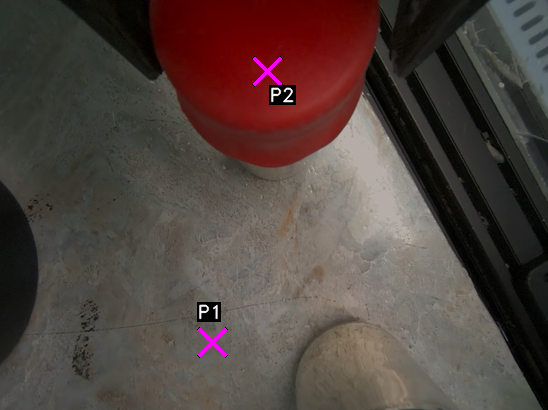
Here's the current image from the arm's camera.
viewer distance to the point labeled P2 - 2.6 inches
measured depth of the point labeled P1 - 7.8 inches
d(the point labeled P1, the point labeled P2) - 7.5 inches
